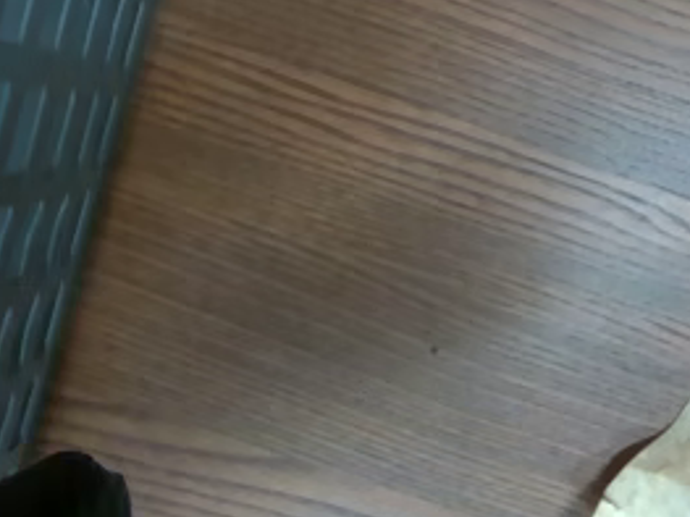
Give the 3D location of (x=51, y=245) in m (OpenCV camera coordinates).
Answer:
(-0.104, -0.006, 0.339)

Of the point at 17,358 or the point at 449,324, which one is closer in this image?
the point at 17,358

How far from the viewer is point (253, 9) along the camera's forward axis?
0.370 metres

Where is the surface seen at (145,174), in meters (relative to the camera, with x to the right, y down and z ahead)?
(-0.082, -0.036, 0.386)

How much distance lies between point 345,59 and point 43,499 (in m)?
0.295

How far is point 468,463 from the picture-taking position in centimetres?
37.7

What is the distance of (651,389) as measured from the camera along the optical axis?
1.179ft

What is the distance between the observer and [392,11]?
0.360 m

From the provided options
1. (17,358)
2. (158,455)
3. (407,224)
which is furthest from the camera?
(158,455)

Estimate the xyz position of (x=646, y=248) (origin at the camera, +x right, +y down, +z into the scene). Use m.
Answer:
(0.130, -0.004, 0.353)

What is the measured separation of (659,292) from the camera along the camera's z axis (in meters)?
0.354

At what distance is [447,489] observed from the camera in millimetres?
380

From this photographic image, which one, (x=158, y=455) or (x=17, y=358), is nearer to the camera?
(x=17, y=358)

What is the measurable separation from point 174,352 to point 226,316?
28 millimetres

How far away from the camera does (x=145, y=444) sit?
15.76 inches

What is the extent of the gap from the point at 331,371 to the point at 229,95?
0.412 ft

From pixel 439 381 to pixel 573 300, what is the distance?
0.068 metres

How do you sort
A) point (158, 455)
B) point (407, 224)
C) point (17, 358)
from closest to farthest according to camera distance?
point (17, 358), point (407, 224), point (158, 455)

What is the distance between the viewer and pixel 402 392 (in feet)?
1.241

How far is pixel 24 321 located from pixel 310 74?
0.144m

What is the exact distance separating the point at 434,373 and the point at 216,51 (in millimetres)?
166

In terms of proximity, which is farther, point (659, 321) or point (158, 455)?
point (158, 455)

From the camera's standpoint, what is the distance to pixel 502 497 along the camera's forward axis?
1.235 feet
